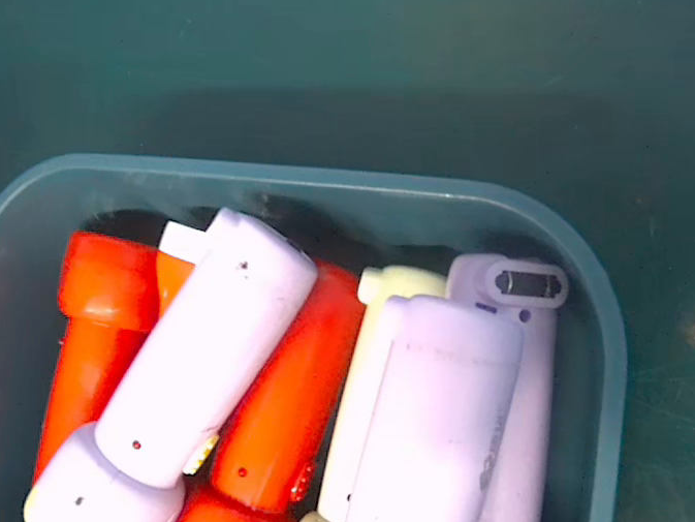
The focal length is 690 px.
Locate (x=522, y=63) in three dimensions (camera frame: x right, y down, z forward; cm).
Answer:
(7.0, -7.1, 28.4)

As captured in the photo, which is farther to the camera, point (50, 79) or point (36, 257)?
point (50, 79)

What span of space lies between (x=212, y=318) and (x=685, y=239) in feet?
0.550

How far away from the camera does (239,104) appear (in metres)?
0.327

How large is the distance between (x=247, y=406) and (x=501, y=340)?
3.87 inches

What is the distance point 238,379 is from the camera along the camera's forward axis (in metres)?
0.227

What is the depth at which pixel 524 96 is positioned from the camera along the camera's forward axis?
28.1 centimetres

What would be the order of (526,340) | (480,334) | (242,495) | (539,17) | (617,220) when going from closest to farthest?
(480,334), (526,340), (242,495), (617,220), (539,17)

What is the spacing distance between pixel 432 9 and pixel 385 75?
0.031m

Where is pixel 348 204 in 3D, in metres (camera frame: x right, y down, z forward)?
(0.001, -0.016, 0.227)

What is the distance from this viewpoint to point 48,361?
29.4cm

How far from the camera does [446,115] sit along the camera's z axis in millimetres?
290

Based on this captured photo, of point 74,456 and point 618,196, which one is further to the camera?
point 618,196

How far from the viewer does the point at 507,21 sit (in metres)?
0.290

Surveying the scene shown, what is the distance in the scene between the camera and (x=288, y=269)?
22.5 centimetres

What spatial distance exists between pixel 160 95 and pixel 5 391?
0.478ft

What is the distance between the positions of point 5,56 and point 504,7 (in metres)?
0.260

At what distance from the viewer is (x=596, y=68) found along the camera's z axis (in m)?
0.273

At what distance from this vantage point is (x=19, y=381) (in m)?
0.283

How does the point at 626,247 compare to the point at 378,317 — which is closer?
the point at 378,317

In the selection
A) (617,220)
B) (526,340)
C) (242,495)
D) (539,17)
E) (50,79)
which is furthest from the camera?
(50,79)

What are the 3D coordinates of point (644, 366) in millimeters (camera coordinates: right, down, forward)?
(106, 35, 242)

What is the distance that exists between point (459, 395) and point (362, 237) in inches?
3.26
